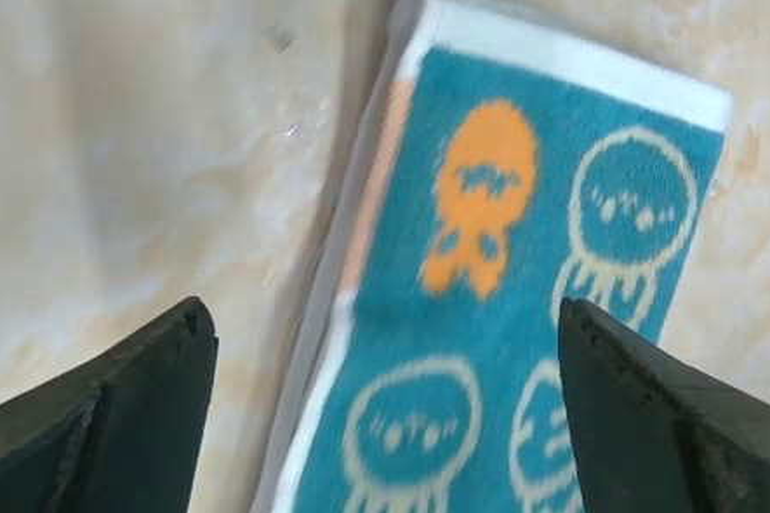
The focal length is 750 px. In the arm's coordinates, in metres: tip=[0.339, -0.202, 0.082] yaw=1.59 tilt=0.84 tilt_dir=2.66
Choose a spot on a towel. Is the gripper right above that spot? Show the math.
Towel: pixel (537, 152)
Spot straight below the gripper: (268, 257)
Gap right in the picture ≈ 0.081 m
Gap up in the picture ≈ 0.027 m
Picture right, in the arm's axes = (cos(yaw), sin(yaw)) = (cos(1.59), sin(1.59)) = (-0.019, 1.000)
Picture up, in the arm's axes = (-sin(yaw), cos(yaw)) = (-1.000, -0.019)
Move = gap right × picture right + gap up × picture up = 0.081 × (-0.019, 1.000) + 0.027 × (-1.000, -0.019) = (-0.029, 0.080) m
New position = tip + move = (0.339, -0.202) + (-0.029, 0.080) = (0.310, -0.122) m
Distance to move = √((-0.029)² + 0.080²) = 0.085 m
Lined up (within 0.02 m)? 0.085 ≥ 0.02, so no
